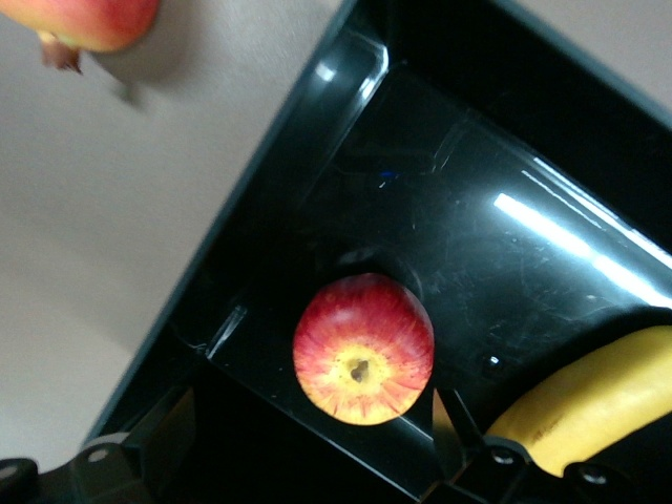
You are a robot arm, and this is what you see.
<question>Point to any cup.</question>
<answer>I can't tell, because I don't see any cup.</answer>
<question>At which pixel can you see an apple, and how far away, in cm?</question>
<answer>x=364, y=350, 18 cm</answer>
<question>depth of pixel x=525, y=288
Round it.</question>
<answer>About 23 cm.</answer>
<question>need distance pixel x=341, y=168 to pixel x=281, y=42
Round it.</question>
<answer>They're about 7 cm apart.</answer>
